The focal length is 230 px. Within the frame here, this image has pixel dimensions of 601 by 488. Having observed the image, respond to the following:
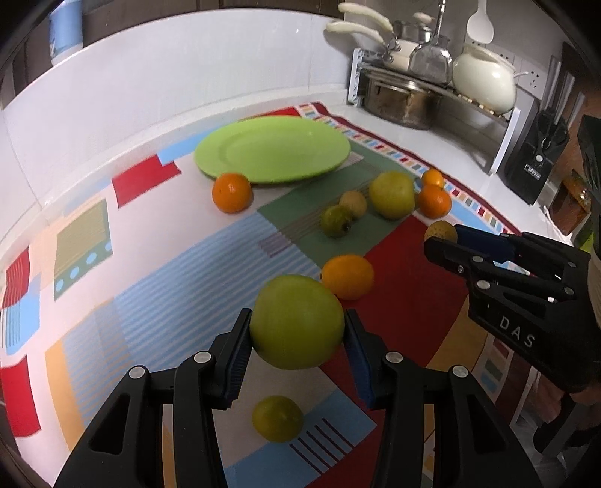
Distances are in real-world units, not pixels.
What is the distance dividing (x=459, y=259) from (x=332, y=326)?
0.092 metres

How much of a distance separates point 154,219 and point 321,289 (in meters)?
0.221

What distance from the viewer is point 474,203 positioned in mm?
265

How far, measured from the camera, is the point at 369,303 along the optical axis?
0.170m

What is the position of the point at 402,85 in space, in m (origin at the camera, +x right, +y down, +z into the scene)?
(0.225, -0.363, 0.356)

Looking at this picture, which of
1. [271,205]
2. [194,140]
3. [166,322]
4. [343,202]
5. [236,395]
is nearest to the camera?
[236,395]

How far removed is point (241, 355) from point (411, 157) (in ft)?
1.267

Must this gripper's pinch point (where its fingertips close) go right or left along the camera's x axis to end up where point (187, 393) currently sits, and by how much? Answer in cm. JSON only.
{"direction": "left", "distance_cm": 3.2}

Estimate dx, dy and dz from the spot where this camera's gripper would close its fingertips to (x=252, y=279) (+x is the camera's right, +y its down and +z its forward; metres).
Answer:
(-0.036, -0.015, 0.051)

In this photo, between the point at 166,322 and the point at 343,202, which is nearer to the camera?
the point at 166,322

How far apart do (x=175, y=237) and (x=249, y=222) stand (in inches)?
3.03

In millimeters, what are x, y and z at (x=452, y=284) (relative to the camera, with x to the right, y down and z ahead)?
(144, 28, 180)

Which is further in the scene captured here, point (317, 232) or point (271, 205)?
point (271, 205)

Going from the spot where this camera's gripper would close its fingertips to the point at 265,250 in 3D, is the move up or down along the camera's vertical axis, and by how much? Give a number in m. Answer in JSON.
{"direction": "up", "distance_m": 0.038}

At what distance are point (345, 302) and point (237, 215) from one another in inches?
5.33

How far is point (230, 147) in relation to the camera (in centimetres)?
31.1

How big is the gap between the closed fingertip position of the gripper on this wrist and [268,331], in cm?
4.5

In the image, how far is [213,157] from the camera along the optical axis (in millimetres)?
277

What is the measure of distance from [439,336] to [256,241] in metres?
0.177

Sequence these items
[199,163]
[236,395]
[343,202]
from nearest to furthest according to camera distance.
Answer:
[236,395]
[343,202]
[199,163]

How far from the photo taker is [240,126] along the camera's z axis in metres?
0.343

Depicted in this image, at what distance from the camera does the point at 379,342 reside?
0.082 m

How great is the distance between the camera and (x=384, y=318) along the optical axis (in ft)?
0.531

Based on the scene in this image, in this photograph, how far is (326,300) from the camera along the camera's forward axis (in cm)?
9.5

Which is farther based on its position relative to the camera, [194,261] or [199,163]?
[199,163]

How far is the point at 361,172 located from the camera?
0.930 feet

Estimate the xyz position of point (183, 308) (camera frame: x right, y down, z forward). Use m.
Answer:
(-0.090, 0.042, 0.162)
